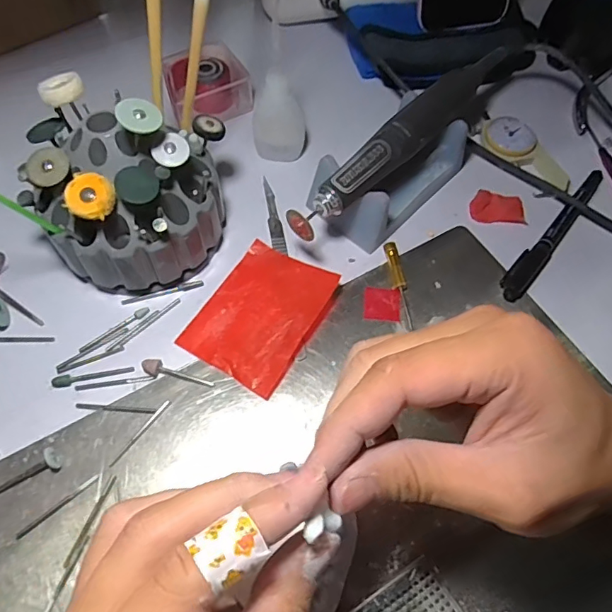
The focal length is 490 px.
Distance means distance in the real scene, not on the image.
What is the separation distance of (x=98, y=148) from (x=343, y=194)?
13.3 cm

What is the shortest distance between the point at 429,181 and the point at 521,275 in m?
0.09

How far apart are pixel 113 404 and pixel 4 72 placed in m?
0.31

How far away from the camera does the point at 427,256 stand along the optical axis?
0.33 meters

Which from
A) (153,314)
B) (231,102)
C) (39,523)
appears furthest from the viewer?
(231,102)

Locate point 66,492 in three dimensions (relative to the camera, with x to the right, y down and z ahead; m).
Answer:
(-0.120, 0.094, 0.246)

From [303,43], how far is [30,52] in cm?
23.2

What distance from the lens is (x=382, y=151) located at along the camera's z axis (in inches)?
11.75

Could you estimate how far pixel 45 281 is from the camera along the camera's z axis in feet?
1.00

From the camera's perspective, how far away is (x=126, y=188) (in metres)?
0.24

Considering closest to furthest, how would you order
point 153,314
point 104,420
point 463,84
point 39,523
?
point 39,523 → point 104,420 → point 153,314 → point 463,84

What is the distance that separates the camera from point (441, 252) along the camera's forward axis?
12.86 inches

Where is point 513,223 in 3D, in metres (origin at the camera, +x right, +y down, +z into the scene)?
(0.144, -0.058, 0.342)

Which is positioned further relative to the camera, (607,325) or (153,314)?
(607,325)

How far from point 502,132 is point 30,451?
14.85 inches

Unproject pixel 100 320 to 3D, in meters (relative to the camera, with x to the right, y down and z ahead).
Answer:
(-0.123, 0.009, 0.295)

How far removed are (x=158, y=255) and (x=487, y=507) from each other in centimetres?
20.5

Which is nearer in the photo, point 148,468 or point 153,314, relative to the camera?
point 148,468

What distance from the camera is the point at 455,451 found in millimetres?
168

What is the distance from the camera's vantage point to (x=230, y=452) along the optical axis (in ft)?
0.85

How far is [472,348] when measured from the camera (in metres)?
0.16

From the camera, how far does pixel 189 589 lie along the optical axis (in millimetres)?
127

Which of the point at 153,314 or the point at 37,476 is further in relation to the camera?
the point at 153,314
